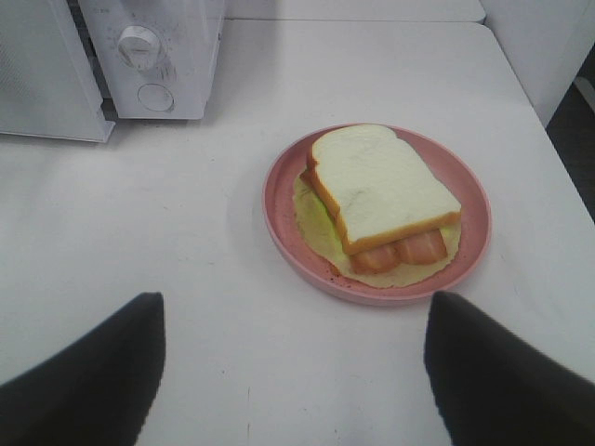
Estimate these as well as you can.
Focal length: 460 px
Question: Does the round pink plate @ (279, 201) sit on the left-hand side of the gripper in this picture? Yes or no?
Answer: yes

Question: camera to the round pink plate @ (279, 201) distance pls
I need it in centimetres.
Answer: 45.2

